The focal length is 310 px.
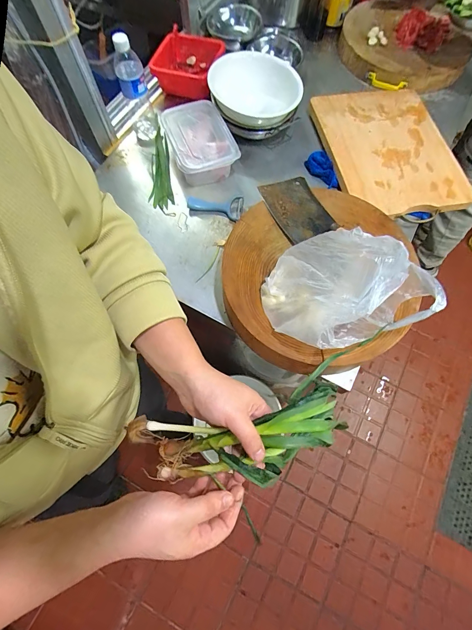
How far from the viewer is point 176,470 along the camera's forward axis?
0.383m

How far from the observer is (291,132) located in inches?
31.43

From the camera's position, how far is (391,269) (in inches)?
17.36

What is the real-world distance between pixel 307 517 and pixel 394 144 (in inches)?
53.09

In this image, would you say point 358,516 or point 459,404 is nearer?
point 358,516

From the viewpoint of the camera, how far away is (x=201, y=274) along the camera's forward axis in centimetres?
69.5

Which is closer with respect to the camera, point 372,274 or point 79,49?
point 372,274

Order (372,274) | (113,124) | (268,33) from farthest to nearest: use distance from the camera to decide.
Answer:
(268,33) > (113,124) > (372,274)

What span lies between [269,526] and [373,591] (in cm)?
43.0

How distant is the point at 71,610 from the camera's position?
1.144m

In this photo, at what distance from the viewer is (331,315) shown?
468mm

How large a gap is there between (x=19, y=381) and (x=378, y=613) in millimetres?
1508

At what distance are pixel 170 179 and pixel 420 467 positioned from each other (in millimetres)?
1486

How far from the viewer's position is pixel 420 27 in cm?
87.6

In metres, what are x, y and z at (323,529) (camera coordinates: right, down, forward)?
(0.351, 0.856, 1.232)

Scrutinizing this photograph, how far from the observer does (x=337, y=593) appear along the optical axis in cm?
115.8

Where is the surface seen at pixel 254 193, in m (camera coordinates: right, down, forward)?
(0.046, -0.302, 0.766)

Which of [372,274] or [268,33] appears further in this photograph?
[268,33]

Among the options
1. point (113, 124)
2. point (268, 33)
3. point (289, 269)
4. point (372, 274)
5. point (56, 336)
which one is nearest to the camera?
point (56, 336)

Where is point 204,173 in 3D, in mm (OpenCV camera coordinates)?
(-80, -363, 791)

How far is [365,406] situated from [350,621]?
774 mm

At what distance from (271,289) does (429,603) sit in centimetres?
142.8

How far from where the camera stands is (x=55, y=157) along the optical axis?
28.1cm
